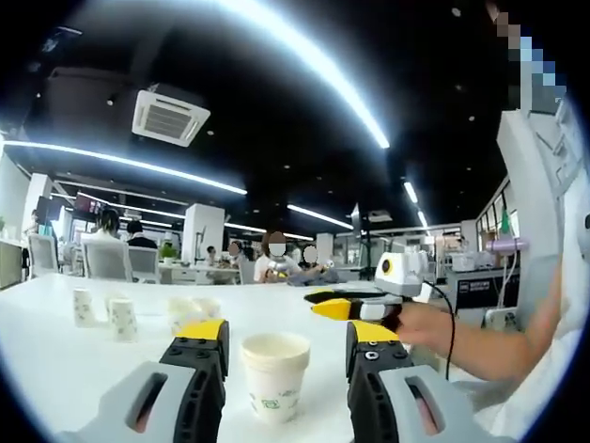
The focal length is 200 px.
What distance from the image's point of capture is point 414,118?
2.00m

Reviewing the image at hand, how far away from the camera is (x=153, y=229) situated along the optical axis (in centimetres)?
499.8

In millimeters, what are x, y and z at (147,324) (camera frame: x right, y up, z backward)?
(-364, -244, -338)

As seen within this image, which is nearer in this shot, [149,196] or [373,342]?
[373,342]

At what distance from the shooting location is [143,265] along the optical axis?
1.59m

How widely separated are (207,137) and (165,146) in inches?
31.93

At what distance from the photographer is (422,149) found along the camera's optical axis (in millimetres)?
2574

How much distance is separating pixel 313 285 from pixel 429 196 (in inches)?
169.49

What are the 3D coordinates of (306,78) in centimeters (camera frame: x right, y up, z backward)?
(12.7, 149.7, -169.0)

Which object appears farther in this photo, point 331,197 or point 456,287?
point 331,197

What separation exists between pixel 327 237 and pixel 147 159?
4783 millimetres

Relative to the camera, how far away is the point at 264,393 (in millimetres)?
131

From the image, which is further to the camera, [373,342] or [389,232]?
[389,232]

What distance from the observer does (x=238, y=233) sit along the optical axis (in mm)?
5529

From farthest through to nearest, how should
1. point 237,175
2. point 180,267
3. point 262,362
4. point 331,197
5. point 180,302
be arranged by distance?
point 331,197
point 237,175
point 180,267
point 180,302
point 262,362

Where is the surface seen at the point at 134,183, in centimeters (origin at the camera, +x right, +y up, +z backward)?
(-397.8, 101.0, -371.9)

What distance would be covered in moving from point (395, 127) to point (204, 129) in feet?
8.66

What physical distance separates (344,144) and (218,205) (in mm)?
3820

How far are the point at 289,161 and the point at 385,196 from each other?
2503mm

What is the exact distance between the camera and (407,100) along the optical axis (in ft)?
5.74

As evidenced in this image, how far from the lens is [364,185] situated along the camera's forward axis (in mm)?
3987

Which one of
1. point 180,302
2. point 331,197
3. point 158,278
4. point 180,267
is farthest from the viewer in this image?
point 331,197

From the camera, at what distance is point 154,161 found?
9.660 feet
